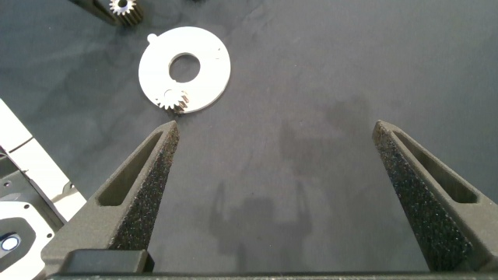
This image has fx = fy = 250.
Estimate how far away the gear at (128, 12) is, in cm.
36.2
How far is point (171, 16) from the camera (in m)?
0.405
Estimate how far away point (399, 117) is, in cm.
35.5
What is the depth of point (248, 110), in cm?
36.6
